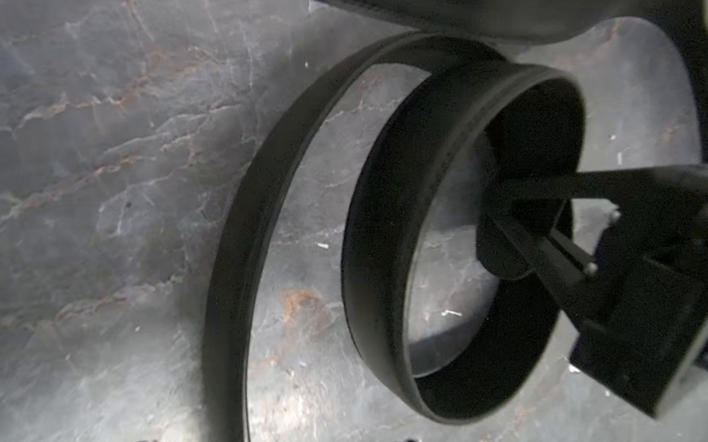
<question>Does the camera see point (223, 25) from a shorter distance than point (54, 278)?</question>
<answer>No.</answer>
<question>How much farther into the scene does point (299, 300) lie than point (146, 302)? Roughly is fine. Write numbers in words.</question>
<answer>Four centimetres.</answer>
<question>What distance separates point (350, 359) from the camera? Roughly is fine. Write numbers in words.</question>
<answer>Nineteen centimetres.</answer>
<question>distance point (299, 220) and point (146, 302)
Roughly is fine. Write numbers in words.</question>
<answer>Seven centimetres.</answer>
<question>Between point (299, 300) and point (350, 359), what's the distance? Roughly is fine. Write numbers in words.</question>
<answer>Four centimetres.</answer>
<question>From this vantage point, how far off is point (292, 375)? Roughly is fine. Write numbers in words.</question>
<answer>Seventeen centimetres.</answer>
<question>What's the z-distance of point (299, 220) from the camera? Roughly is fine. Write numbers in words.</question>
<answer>Seventeen centimetres.</answer>
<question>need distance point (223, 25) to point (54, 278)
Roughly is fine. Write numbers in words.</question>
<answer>Ten centimetres.</answer>
